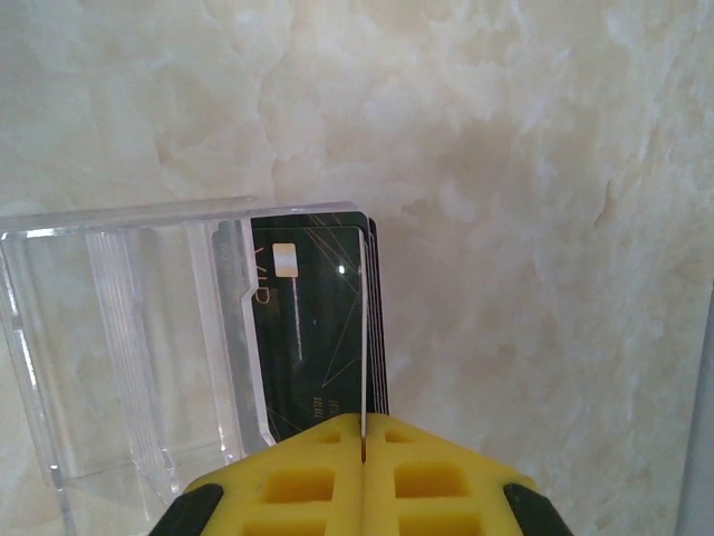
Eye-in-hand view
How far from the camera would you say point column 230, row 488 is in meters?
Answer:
0.063
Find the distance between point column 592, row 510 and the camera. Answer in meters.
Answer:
0.306
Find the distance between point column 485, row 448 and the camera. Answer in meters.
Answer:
0.257
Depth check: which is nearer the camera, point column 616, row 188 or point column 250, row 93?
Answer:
point column 250, row 93
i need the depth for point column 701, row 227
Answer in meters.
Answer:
0.297
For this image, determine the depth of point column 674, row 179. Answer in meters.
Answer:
0.278
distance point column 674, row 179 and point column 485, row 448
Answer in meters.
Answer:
0.208
